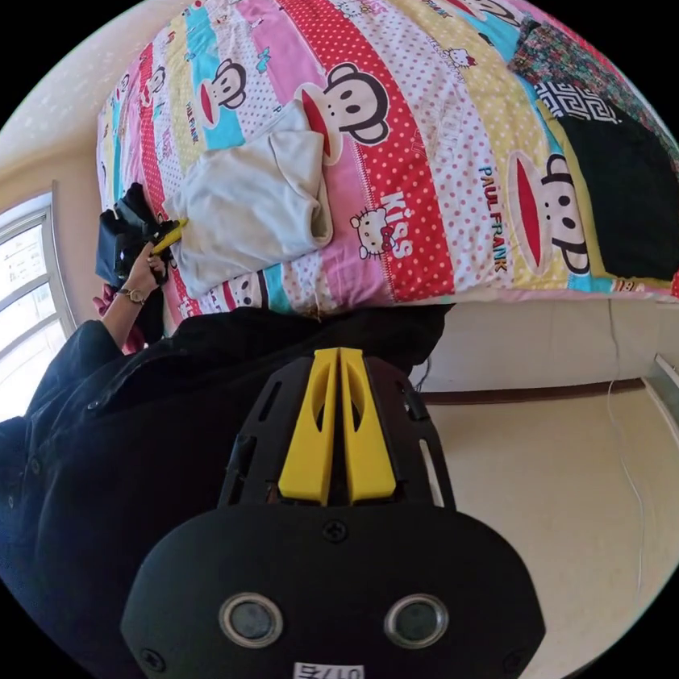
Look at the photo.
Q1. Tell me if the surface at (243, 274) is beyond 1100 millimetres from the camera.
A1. Nope.

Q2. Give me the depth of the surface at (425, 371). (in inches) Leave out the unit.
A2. 42

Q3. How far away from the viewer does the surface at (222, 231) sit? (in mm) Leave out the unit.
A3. 436

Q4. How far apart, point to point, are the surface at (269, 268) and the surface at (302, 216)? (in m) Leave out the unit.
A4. 0.13

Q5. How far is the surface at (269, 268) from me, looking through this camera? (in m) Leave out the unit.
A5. 0.43

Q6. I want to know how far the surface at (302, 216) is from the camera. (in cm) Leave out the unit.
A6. 34

